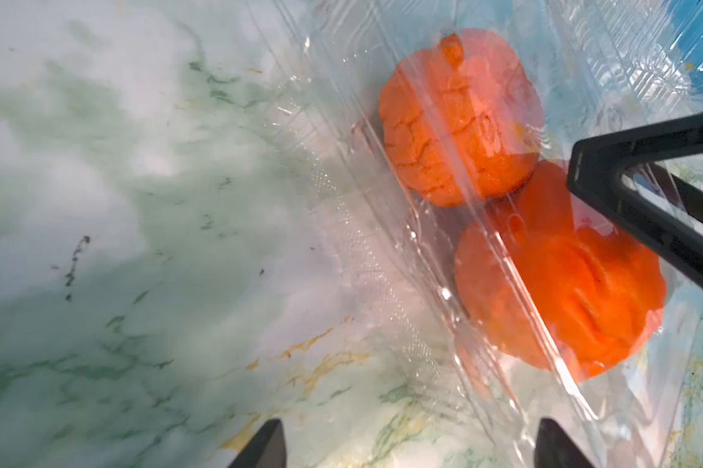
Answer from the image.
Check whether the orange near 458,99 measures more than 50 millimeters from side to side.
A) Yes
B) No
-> A
